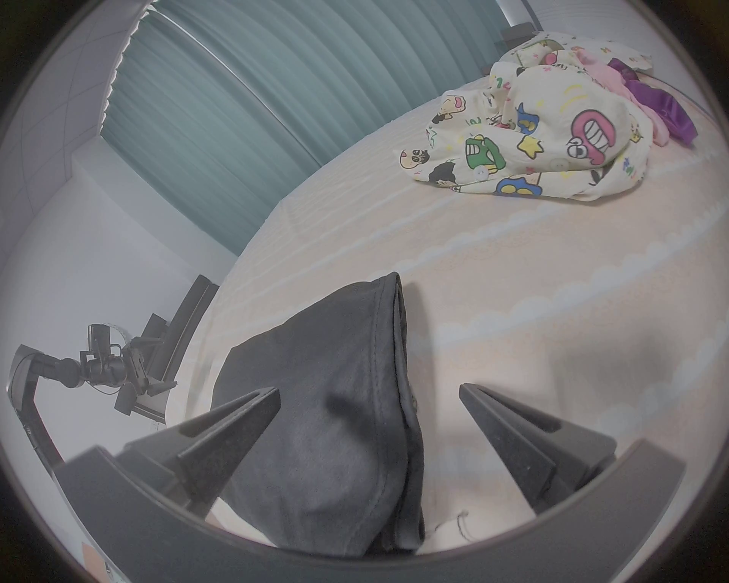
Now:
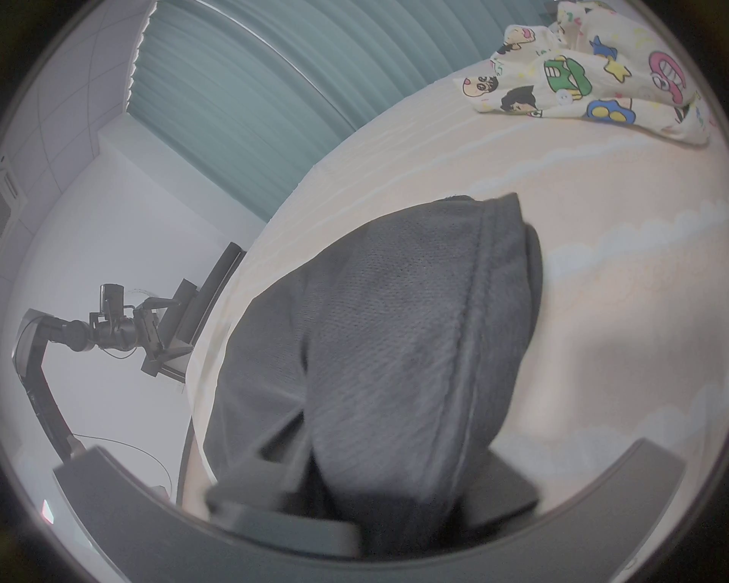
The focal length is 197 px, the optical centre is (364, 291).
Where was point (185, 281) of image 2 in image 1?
[154, 316]
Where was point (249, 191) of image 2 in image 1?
[217, 224]
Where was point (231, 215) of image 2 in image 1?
[199, 248]
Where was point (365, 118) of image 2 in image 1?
[329, 154]
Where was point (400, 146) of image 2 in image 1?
[351, 208]
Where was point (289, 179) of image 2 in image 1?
[257, 213]
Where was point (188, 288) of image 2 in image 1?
[158, 322]
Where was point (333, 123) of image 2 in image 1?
[299, 160]
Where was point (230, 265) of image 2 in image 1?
[198, 300]
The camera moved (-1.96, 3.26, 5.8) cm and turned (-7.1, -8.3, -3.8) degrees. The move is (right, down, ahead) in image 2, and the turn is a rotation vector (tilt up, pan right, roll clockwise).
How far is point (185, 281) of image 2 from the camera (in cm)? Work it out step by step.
Same point in image 1: (154, 316)
Lens distortion: too large to triangulate
Depth ~ 158.1 cm
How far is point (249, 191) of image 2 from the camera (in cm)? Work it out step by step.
Same point in image 1: (217, 224)
Lens distortion: too large to triangulate
Depth ~ 184.1 cm
